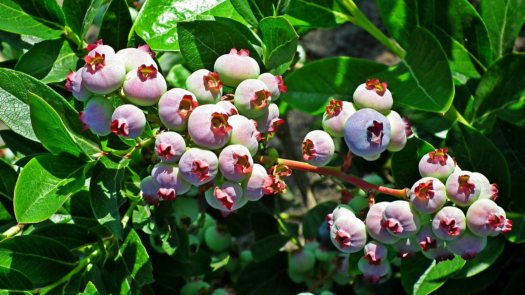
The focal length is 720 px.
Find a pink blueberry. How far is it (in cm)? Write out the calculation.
Location: (236, 67)
Edge pixels: (213, 69), (258, 66)
Size in the image = sqrt((258 - 213)^2 + (69 - 66)^2) = 45 px
Real size: about 1.2 cm
Distance = focal length * real size / size in the image = 720 * 1.2 / 45 = 19.2 cm
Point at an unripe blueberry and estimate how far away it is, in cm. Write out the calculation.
Location: (367, 132)
Edge pixels: (364, 108), (370, 156)
Size in the image = sqrt((370 - 364)^2 + (156 - 108)^2) = 48 px
Real size: about 1.3 cm
Distance = focal length * real size / size in the image = 720 * 1.3 / 48 = 19.5 cm
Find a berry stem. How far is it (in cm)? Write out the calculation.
Location: (334, 173)
Edge pixels: (254, 157), (406, 194)
Size in the image = sqrt((406 - 254)^2 + (194 - 157)^2) = 156 px
Real size: about 4.3 cm
Distance = focal length * real size / size in the image = 720 * 4.3 / 156 = 19.8 cm
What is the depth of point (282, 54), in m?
0.201
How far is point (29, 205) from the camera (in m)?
0.193
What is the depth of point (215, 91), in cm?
18.6
